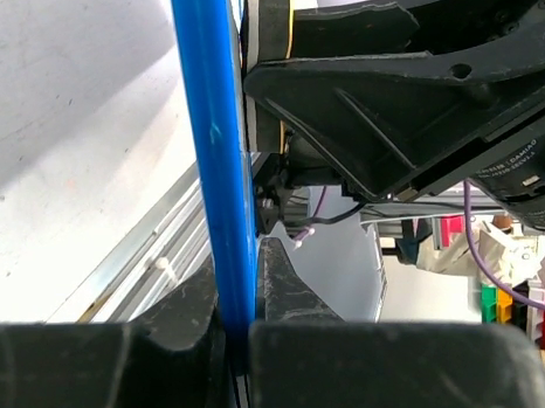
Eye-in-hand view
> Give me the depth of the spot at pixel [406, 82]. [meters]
0.172 meters
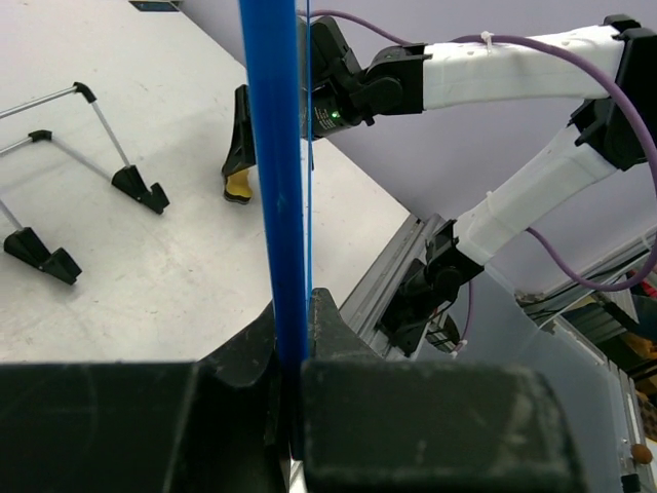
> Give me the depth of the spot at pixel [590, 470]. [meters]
0.639 meters
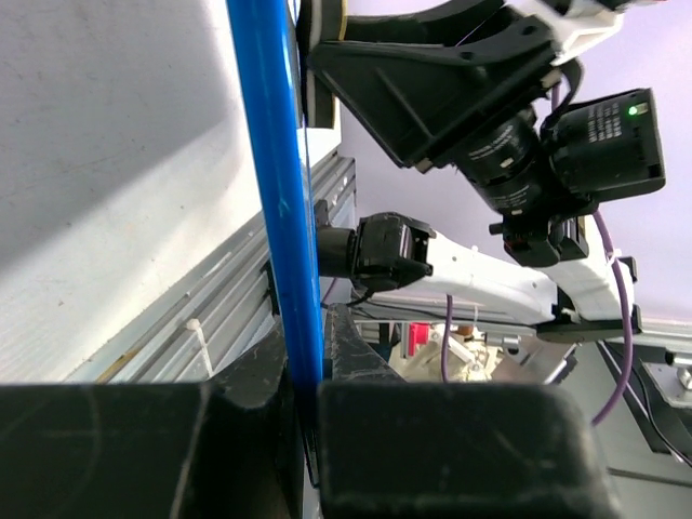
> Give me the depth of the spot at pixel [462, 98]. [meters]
0.228 meters
